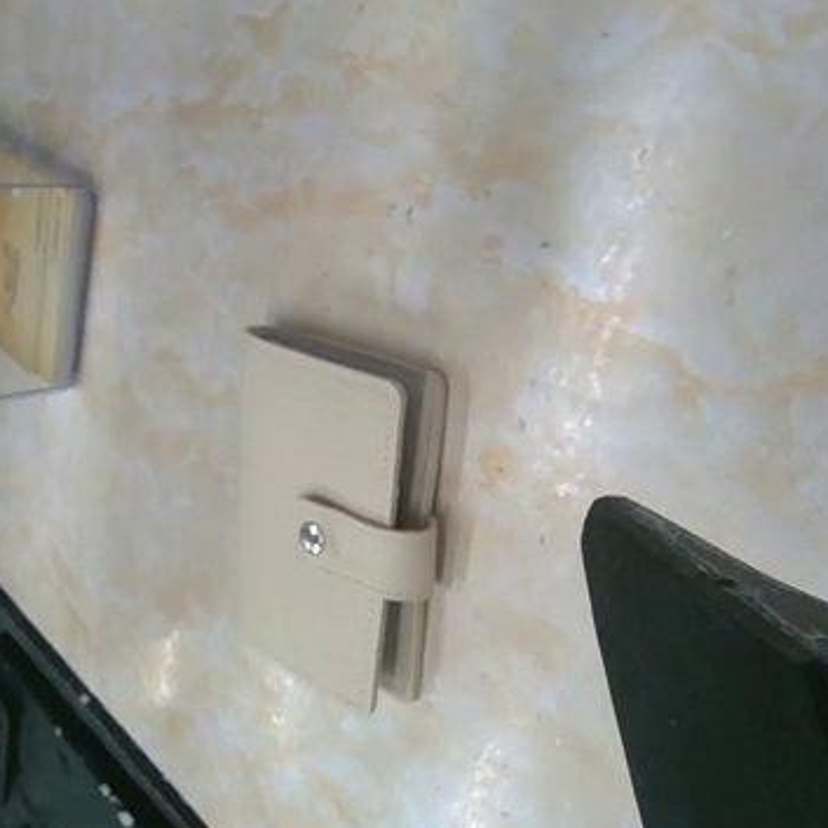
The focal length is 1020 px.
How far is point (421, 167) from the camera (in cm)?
28.1
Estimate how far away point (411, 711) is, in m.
0.31
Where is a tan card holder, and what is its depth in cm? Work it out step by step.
Pixel: (343, 411)
Edges: (330, 691), (345, 349)
Apparent size = √((345 - 330)² + (691 - 349)²) = 342 px
Physical size ≈ 10.7 cm
Depth = focal length × physical size / apparent size = 1020 × 10.7 / 342 = 31.9 cm
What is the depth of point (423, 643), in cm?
30.4
